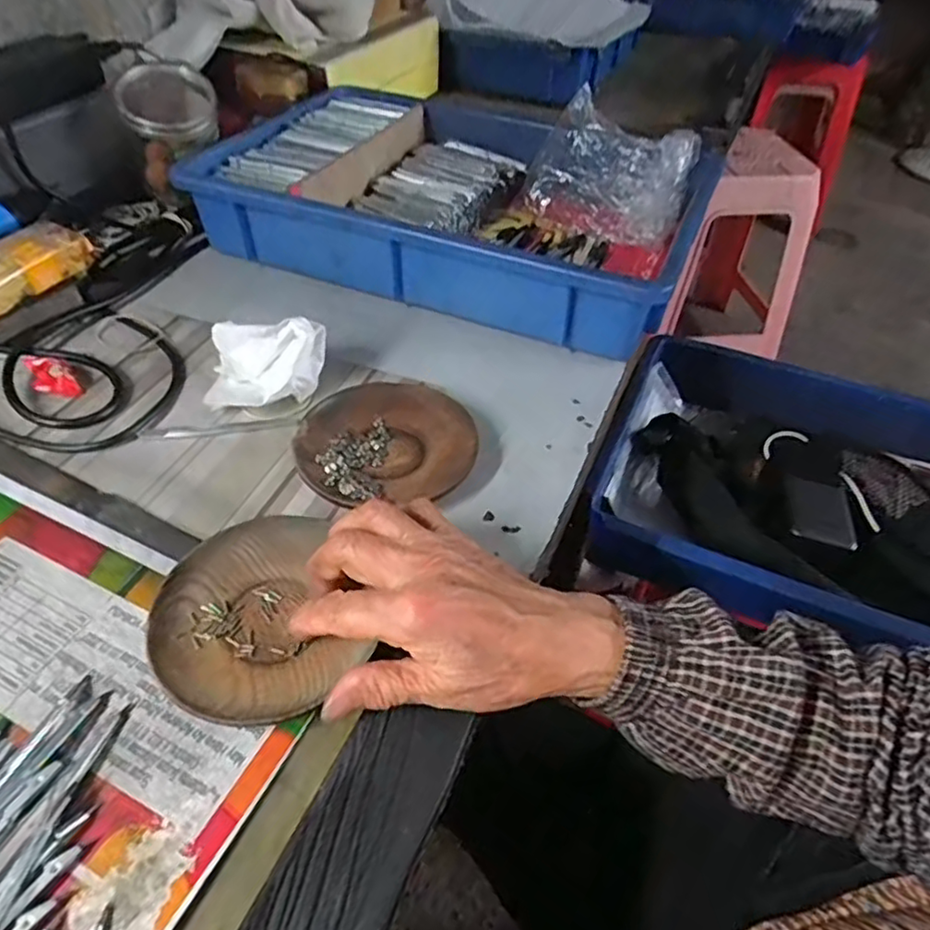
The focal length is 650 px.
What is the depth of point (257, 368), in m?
0.434
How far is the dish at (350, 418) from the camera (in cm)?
43.1
